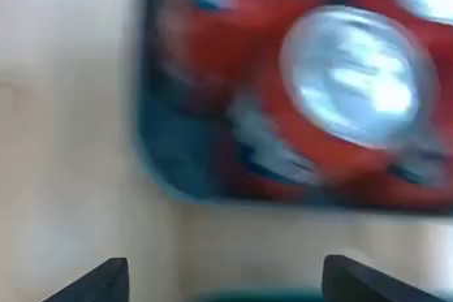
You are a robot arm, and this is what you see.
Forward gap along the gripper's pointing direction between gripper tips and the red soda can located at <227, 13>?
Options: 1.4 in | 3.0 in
3.0 in
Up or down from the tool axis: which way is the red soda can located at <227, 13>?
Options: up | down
up
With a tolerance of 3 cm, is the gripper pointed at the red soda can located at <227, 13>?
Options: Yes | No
No
